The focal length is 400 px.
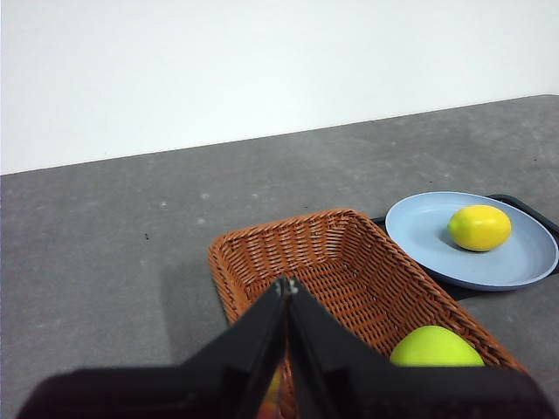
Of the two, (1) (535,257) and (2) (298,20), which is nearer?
(1) (535,257)

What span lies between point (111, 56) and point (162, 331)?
0.501m

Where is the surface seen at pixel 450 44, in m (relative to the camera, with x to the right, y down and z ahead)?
(0.361, -0.364, 0.877)

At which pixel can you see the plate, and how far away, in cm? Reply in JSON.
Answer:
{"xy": [419, 229], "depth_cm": 55.2}

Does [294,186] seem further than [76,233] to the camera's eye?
Yes

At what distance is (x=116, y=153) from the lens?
2.515 ft

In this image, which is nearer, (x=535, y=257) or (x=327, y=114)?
(x=535, y=257)

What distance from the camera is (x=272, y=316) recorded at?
101 millimetres

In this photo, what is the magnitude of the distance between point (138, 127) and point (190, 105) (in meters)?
0.107

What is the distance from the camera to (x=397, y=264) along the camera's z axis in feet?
1.363

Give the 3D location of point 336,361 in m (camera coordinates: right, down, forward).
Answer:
(0.010, 0.030, 0.079)

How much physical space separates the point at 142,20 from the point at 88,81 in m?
0.140

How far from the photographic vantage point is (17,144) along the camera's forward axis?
0.699 m

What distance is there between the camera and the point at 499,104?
3.233 ft

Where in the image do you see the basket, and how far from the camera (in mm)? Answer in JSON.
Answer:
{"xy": [336, 262], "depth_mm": 491}

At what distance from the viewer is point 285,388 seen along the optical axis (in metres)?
0.342

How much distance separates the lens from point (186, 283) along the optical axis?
0.476 meters

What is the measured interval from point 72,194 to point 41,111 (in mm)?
163

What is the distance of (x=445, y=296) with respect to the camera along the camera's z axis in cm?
37.0

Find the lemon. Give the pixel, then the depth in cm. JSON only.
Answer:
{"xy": [479, 227], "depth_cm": 48.1}
